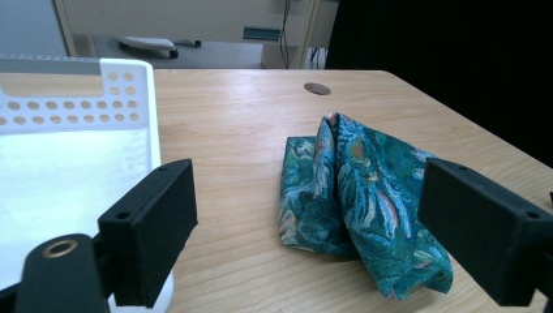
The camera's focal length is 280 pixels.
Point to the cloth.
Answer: (364, 196)
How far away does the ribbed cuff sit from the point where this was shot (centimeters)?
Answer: not in view
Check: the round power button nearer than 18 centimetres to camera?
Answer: no round power button in this image
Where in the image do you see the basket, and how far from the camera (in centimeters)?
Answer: (123, 98), 29.0 centimetres
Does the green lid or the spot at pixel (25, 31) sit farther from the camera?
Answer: not in the image
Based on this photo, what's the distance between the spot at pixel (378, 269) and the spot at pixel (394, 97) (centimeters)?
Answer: approx. 43.8 centimetres
